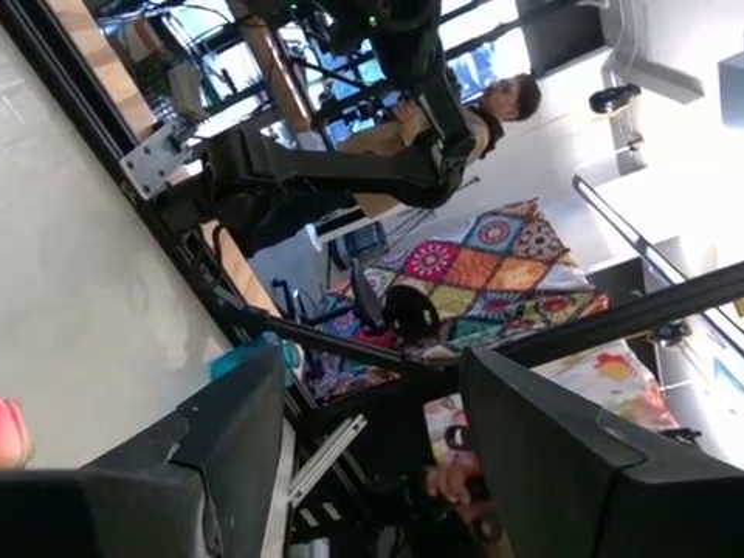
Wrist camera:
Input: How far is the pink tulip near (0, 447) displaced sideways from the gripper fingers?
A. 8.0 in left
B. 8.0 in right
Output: A.
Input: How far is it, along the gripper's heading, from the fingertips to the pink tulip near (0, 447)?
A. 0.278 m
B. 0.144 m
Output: B.
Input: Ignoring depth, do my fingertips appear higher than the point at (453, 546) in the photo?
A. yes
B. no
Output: A.
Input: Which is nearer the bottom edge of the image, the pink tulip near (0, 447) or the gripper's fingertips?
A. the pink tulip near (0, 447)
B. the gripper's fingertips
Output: A.
